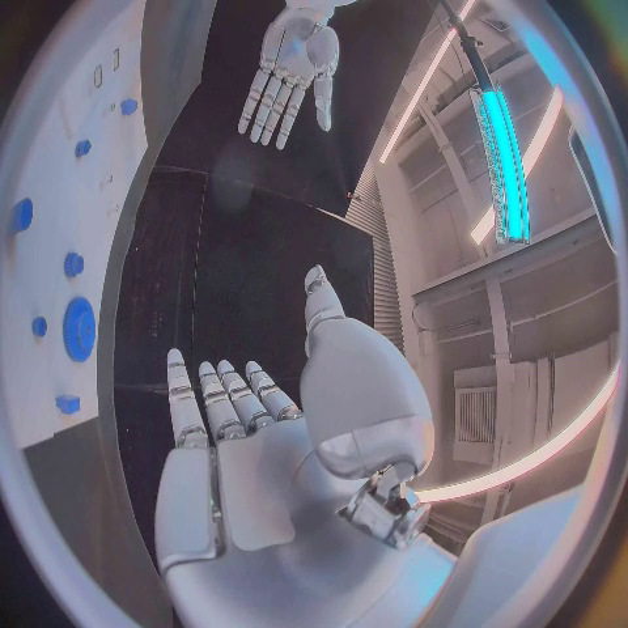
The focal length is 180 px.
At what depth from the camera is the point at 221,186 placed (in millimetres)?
713

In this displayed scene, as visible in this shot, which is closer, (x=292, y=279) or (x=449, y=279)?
(x=292, y=279)

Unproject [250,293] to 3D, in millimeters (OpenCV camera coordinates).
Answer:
(-259, -71, 764)

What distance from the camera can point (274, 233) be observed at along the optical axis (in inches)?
32.74

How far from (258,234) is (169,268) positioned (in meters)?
0.426

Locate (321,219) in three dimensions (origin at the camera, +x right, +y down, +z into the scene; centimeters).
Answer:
(7.5, -44.4, 98.1)

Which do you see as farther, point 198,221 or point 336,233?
point 336,233

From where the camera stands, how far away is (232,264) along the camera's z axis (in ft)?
2.406

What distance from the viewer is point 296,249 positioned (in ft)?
2.903

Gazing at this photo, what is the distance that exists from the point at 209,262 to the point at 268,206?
370mm

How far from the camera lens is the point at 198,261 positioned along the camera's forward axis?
66.6 cm

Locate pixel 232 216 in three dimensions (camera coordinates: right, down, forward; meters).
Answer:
(-0.358, -0.365, 0.738)

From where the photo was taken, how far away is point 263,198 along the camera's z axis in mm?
810

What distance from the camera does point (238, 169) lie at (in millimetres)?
725

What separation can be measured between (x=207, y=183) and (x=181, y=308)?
488 millimetres

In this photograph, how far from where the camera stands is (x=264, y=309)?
2.590 feet

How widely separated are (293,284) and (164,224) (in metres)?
0.654

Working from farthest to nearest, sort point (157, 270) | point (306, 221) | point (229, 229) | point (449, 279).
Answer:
point (449, 279), point (306, 221), point (229, 229), point (157, 270)

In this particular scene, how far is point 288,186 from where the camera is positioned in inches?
33.38

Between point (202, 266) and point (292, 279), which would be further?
point (292, 279)

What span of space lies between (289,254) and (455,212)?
2561 millimetres

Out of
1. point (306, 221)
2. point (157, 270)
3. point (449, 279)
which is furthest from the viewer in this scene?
point (449, 279)

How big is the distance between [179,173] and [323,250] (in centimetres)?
82.1
